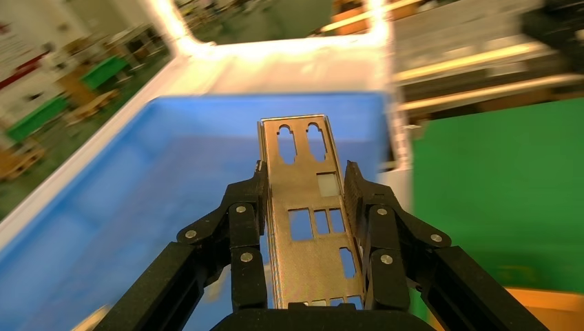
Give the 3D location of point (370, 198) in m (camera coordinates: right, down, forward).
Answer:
(0.034, 0.013, 0.128)

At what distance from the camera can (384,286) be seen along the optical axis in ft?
0.282

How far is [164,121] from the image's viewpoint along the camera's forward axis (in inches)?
19.42

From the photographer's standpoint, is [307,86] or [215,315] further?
[307,86]

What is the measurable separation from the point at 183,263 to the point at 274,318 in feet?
0.129

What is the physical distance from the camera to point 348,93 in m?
0.372

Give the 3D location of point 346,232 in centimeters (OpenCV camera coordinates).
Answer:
(2.6, 3.1, 14.6)

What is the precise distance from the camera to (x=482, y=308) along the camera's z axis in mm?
81

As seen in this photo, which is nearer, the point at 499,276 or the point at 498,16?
the point at 499,276

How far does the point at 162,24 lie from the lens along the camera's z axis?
738 mm

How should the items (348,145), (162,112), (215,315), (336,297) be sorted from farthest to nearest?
1. (162,112)
2. (348,145)
3. (215,315)
4. (336,297)

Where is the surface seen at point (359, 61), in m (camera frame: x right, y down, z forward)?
(0.130, -0.210, 0.582)

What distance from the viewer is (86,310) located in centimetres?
32.0

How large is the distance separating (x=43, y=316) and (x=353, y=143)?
1.349 ft

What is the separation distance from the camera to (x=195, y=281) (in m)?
0.102

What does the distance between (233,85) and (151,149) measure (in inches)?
9.67

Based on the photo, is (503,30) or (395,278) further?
(503,30)

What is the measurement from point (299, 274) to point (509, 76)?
1.028 meters

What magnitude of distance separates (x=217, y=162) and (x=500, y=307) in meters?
0.404

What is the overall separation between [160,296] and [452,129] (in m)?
0.812

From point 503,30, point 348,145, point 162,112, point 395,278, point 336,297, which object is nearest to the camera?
point 395,278

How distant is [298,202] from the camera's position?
158 mm

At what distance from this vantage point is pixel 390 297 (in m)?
0.082
